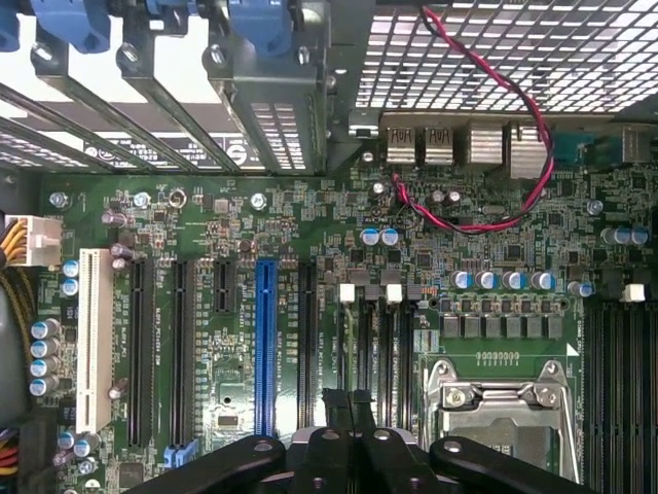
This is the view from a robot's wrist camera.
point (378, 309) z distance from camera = 20.0 cm
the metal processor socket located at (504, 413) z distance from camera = 19.5 cm
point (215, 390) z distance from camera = 20.1 cm
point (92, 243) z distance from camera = 20.2 cm
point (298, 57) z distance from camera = 9.4 cm
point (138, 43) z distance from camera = 9.5 cm
